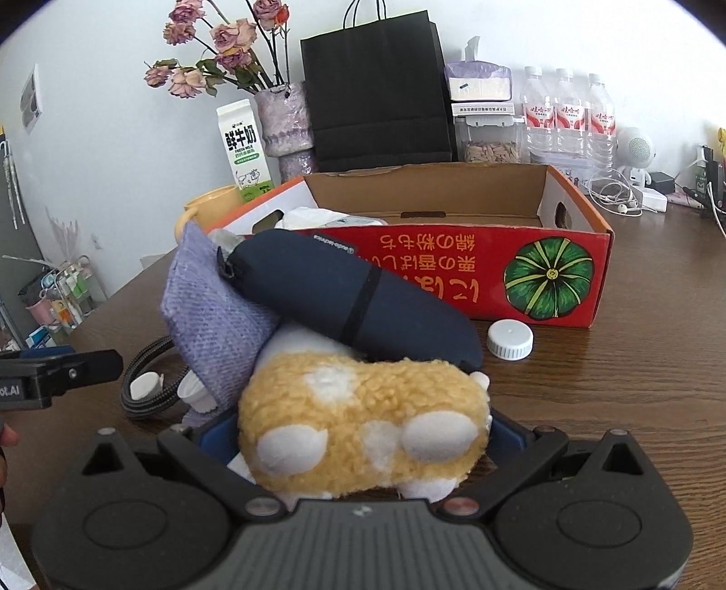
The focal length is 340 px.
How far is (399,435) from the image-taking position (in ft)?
0.356

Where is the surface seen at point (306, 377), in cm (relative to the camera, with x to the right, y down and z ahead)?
(-2.0, 1.8, 11.7)

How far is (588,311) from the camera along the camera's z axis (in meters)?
0.188

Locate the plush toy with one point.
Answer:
(363, 422)

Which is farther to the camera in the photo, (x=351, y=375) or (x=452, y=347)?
(x=452, y=347)

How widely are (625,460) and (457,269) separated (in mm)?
158

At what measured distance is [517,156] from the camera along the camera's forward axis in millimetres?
463

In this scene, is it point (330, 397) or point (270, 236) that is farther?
point (270, 236)

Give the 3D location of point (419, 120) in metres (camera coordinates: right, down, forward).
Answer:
(0.094, -0.346, 0.484)

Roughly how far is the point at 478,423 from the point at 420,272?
0.417ft

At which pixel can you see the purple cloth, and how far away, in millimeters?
(213,309), 125 millimeters

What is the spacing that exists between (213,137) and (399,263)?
0.826m

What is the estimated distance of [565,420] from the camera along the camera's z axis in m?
0.148

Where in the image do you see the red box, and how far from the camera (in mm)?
[499,272], 195 mm

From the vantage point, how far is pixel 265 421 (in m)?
0.106

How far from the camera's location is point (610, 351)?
0.177m

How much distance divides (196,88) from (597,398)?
2.439 ft

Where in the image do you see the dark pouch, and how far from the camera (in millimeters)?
(354, 295), 157 millimeters

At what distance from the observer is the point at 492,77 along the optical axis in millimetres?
386

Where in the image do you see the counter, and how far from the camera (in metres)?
(613, 400), 0.148 metres

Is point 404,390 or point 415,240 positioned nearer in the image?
point 404,390

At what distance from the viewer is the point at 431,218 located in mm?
402
